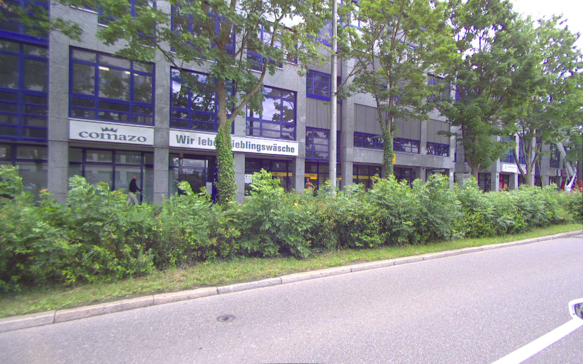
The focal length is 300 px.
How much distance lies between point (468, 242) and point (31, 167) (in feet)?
58.5

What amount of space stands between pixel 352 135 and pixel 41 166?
16901mm

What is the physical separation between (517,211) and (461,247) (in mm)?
4449

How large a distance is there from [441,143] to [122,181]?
23.3 metres

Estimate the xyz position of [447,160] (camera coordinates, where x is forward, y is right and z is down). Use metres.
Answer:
(24.92, 12.80, -1.90)

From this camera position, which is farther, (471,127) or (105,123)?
(471,127)

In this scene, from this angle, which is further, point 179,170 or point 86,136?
point 179,170

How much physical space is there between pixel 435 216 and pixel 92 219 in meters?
7.47

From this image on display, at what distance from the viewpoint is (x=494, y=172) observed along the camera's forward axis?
29.0m

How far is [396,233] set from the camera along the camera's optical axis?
7.35 meters

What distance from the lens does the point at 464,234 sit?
9.17 m

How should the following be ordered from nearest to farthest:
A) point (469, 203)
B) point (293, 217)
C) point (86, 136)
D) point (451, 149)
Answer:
1. point (293, 217)
2. point (469, 203)
3. point (86, 136)
4. point (451, 149)

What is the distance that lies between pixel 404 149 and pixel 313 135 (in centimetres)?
799

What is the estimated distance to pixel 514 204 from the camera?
1029cm

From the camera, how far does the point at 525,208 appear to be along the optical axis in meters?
10.7

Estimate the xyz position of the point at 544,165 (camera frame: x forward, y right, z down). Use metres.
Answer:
(34.72, 29.10, -2.12)

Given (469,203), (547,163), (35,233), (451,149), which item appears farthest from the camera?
(547,163)

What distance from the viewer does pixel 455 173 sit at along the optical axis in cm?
3079

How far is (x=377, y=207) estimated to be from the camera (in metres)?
7.22

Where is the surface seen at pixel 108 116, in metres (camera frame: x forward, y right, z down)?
(12.68, -7.87, -2.76)

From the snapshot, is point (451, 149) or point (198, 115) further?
point (451, 149)

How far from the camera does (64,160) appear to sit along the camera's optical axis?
1187 centimetres

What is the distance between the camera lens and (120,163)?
49.6 feet
